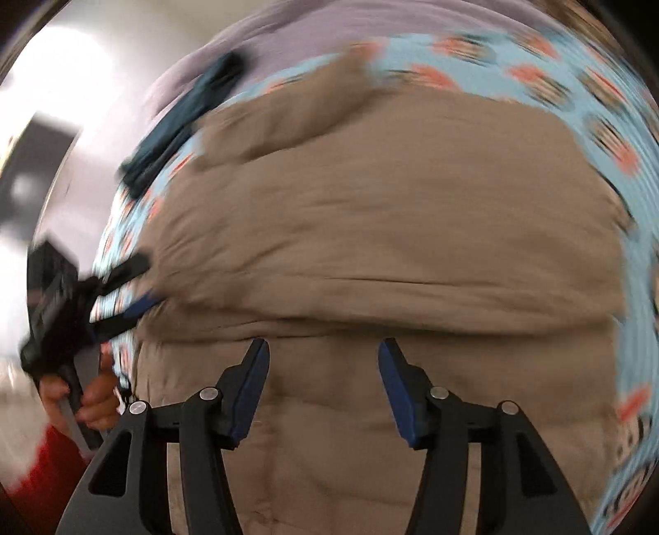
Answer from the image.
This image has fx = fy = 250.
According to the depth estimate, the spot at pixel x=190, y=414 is 6.2 cm from the camera.
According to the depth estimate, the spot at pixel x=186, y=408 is 6.4 cm from the camera.
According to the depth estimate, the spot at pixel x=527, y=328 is 9.8 cm from the camera.
